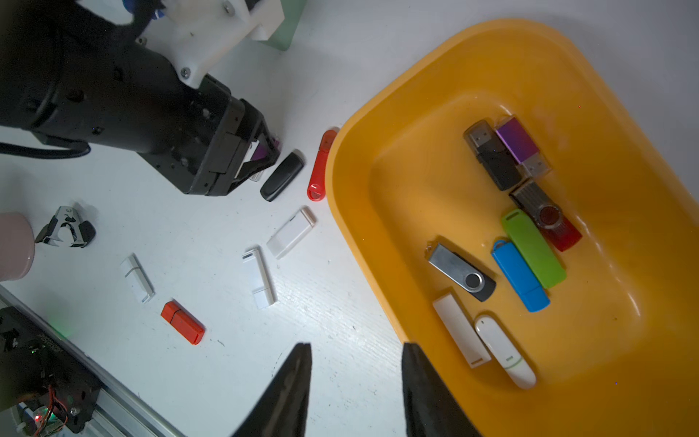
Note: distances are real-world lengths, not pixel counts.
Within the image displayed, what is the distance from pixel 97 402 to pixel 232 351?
8.59 inches

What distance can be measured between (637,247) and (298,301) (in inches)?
10.24

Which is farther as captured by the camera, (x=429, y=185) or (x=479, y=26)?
(x=429, y=185)

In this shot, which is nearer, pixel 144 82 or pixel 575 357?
pixel 144 82

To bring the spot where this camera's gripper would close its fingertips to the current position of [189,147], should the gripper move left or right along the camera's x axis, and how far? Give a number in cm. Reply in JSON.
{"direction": "left", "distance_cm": 10.2}

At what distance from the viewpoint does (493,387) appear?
0.199m

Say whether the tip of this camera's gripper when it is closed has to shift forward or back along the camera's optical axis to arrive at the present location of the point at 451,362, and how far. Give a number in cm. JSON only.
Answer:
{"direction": "forward", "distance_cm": 9.5}

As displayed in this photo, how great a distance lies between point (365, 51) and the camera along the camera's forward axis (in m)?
0.221

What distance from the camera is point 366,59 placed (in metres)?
0.221

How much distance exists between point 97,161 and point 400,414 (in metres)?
0.430

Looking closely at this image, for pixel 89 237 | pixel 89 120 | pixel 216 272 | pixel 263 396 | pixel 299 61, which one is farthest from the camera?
pixel 89 237

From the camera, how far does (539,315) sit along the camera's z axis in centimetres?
19.2

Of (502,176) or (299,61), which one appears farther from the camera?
(299,61)

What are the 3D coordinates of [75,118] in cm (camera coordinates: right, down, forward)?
(-12.4, -4.2, 11.1)

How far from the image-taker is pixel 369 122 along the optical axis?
0.558 feet

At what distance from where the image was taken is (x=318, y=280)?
0.773 feet

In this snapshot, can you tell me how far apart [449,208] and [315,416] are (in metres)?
0.224

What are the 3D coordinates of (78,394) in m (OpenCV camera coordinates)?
(-0.336, 0.204, 0.304)

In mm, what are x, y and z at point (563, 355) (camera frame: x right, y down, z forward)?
(166, 99, 189)

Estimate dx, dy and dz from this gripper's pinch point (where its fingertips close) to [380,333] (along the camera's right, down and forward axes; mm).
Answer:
(28, 47, 127)

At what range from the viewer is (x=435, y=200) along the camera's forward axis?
207 mm

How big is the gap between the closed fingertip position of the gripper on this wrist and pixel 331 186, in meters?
0.100

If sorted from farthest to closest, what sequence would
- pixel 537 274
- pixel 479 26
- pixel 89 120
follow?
pixel 537 274
pixel 479 26
pixel 89 120

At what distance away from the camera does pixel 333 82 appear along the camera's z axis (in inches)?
8.98

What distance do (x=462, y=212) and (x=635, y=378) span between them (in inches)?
6.16

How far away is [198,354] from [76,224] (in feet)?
0.713

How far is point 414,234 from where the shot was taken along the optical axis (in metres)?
0.212
